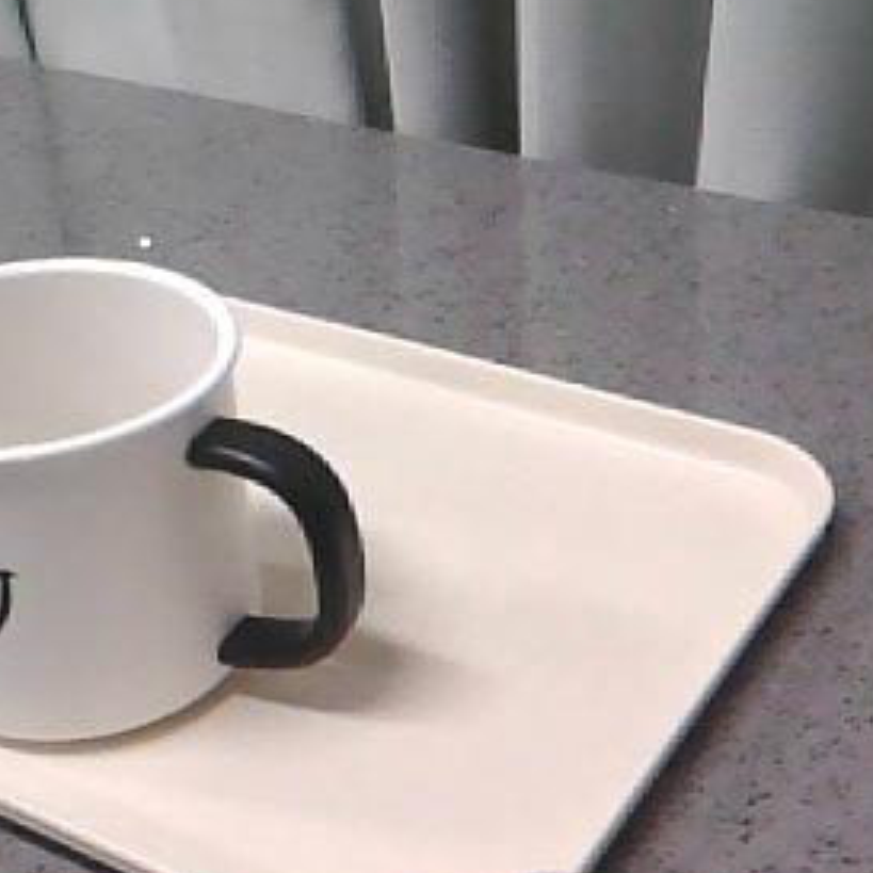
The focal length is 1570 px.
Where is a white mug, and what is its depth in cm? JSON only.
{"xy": [46, 452], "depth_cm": 32.2}
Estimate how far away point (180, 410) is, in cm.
33.6
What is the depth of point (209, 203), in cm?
64.8
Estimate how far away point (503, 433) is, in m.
0.492
